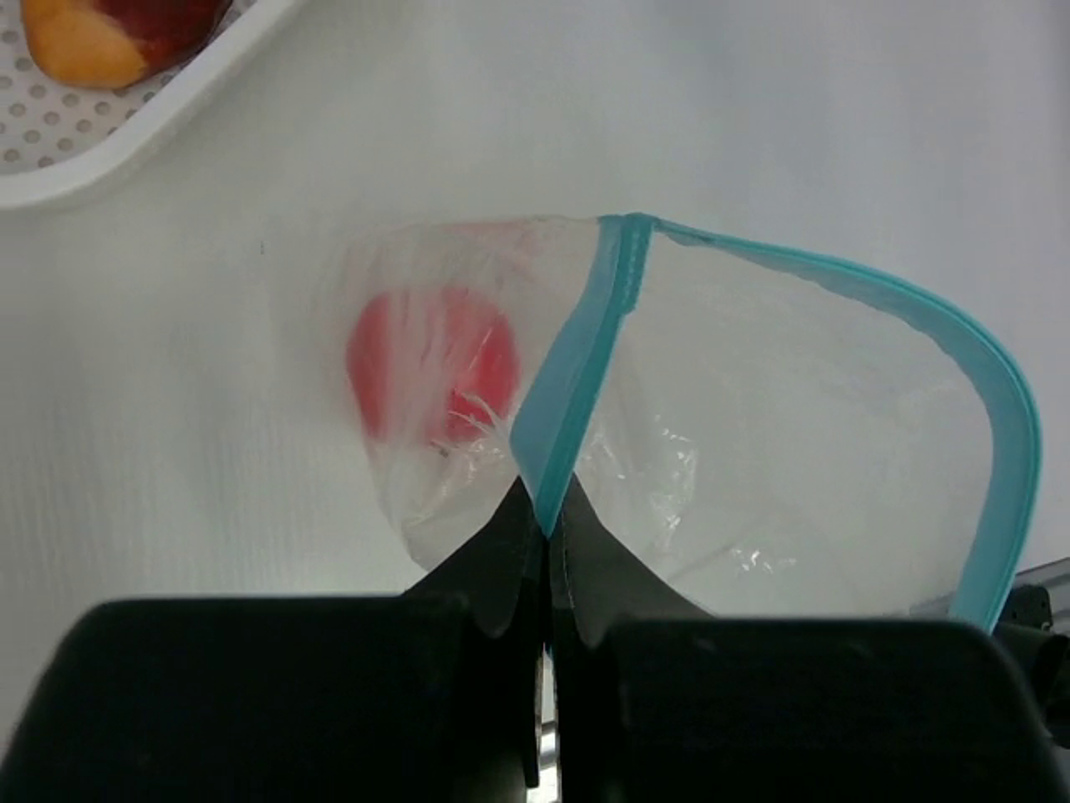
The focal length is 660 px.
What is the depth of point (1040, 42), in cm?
60.3
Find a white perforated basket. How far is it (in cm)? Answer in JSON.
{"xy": [69, 141], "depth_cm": 29.2}
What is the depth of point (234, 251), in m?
0.321
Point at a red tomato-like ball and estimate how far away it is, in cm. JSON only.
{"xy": [432, 358], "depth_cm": 33.3}
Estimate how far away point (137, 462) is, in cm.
30.0
